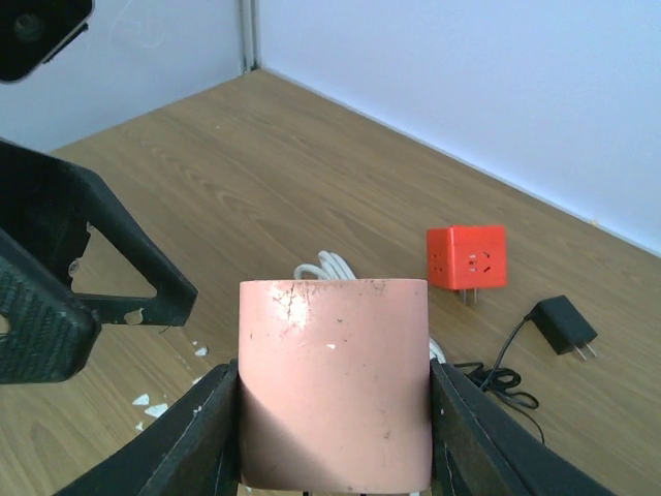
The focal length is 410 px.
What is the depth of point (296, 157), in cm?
56.9
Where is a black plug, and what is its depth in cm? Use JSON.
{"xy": [556, 317], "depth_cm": 38.5}
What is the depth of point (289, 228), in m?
0.47
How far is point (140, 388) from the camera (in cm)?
33.1
